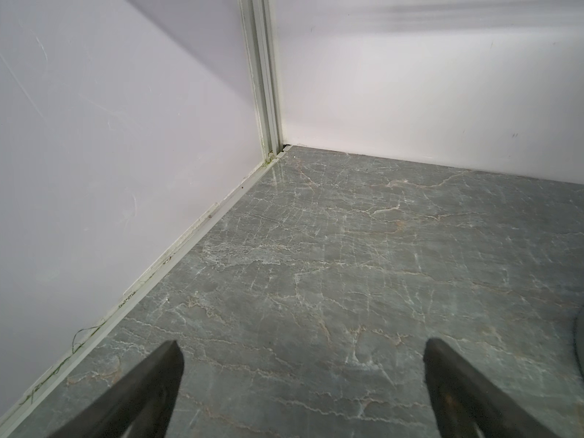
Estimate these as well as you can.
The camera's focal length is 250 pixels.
Of the spot at pixel x=473, y=46 and the spot at pixel x=339, y=47, the one with the larger depth is the spot at pixel x=339, y=47.
The estimated depth of the spot at pixel x=354, y=146 from the camera is 18 in.
From the viewpoint of this photo, the spot at pixel x=388, y=117 is 16 in away.
From where the picture was taken, the spot at pixel x=364, y=250 is about 11 in away.
Given the spot at pixel x=31, y=123 and the spot at pixel x=215, y=148, the farther one from the lens is the spot at pixel x=215, y=148.
